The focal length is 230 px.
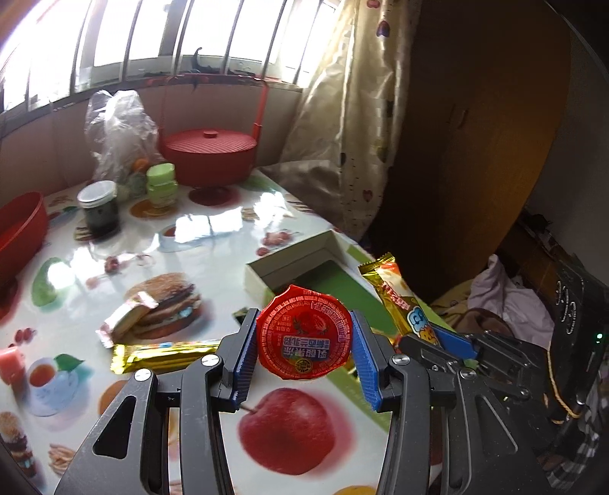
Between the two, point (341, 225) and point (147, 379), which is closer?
point (147, 379)

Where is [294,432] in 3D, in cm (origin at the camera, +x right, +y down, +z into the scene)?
(-0.7, 15.3, 16.1)

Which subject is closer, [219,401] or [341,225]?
[219,401]

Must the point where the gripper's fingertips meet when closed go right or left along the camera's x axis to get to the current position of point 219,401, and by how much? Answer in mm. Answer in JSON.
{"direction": "left", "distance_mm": 28}

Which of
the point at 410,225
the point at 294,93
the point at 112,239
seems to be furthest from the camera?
the point at 410,225

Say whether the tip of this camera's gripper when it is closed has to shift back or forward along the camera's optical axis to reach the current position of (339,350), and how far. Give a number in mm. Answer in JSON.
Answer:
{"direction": "back", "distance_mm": 26}

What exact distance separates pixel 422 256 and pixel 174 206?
3.127 feet

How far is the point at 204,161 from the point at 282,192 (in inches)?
6.75

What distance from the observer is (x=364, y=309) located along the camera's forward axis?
28.3cm

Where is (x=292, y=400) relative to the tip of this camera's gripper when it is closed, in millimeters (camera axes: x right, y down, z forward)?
(-9, 97, 54)

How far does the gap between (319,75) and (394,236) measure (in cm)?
73.5

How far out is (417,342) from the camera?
0.486 feet

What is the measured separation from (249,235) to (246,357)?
27.2cm

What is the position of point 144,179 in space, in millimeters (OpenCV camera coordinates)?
(-298, -144, 350)

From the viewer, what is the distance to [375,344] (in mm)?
88

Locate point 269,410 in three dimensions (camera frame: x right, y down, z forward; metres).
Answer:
(-0.029, 0.136, 0.173)

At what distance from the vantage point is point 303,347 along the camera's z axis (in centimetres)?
10.3

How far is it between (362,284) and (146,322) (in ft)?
0.896

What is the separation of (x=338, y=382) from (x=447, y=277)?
36.06 inches

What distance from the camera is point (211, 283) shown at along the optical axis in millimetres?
260

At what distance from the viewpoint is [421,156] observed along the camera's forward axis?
776mm

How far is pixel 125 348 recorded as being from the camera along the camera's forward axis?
0.159 m

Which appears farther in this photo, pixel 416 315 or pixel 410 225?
pixel 410 225

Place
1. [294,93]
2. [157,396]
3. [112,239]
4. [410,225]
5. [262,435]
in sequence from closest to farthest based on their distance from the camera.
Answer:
[157,396]
[262,435]
[112,239]
[294,93]
[410,225]

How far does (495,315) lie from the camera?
2.169 feet

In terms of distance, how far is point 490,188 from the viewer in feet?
2.108

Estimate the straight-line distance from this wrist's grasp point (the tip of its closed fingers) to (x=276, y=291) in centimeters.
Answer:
14.5
